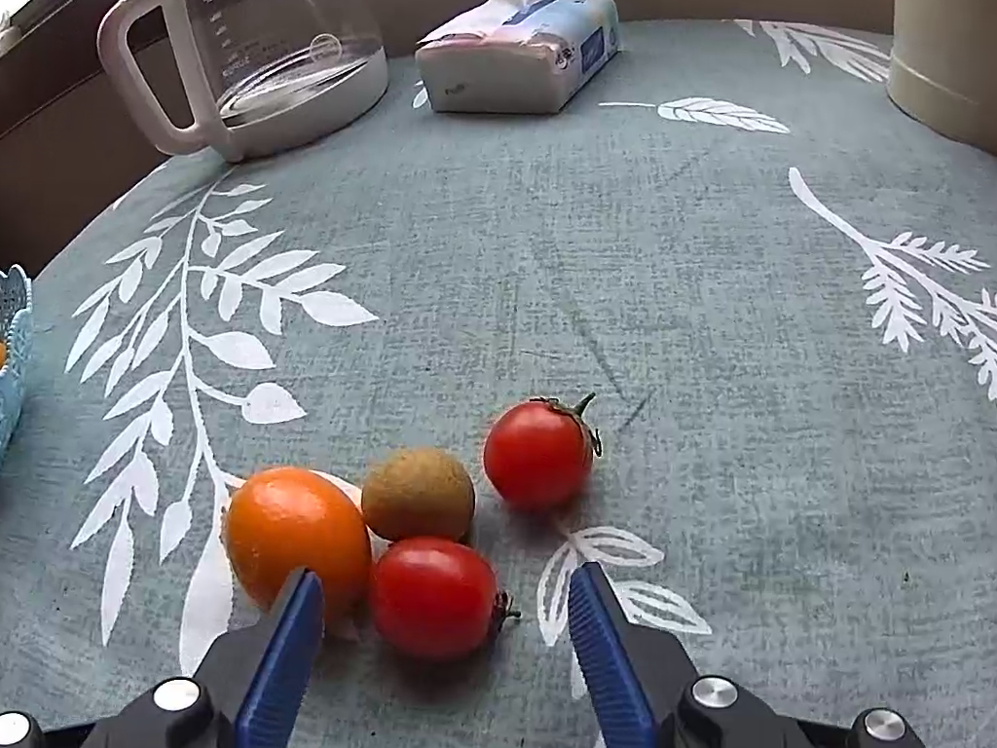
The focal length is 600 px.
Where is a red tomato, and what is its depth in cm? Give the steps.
Location: (539, 447)
Endpoints: (483, 458), (600, 450)
Apparent size = √((600 - 483)² + (458 - 450)²) = 117 px
True size ≈ 3.0 cm
Depth = focal length · true size / apparent size = 600 · 3.0 / 117 = 15.4 cm
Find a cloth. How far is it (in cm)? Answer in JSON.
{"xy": [875, 478], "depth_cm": 13.0}
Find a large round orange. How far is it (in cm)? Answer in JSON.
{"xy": [285, 522], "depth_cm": 13.6}
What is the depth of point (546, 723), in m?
0.120
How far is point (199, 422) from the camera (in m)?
0.217
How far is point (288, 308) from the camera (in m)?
0.247
